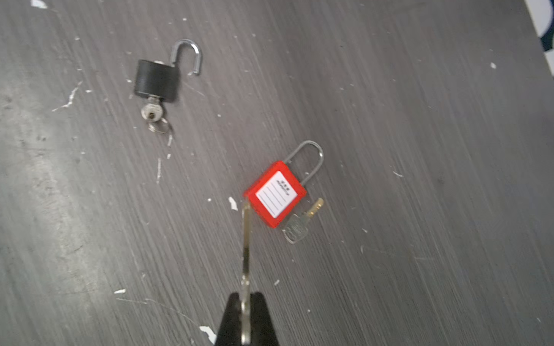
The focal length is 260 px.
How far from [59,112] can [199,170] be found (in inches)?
4.84

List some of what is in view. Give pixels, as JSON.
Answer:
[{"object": "flat brass-coloured metal key", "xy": [246, 244]}]

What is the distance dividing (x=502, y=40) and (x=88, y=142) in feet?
1.714

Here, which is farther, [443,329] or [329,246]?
[443,329]

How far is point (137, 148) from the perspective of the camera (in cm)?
21.0

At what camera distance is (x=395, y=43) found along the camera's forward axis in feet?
1.040

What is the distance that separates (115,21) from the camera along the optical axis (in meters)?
0.206

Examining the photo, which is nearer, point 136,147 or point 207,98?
point 136,147

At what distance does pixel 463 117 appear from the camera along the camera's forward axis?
35.1 cm

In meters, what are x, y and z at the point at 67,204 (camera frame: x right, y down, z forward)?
(-0.170, 0.024, 0.190)

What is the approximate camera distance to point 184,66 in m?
0.226

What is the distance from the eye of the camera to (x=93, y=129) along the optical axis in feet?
0.650

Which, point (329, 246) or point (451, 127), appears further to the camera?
point (451, 127)

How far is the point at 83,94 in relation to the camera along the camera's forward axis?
19.6 cm

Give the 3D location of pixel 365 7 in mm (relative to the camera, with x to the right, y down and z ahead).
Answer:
(101, -182, 304)

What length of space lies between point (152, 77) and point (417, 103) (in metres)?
0.299

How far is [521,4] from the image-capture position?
0.403 meters

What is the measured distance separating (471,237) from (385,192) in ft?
0.438
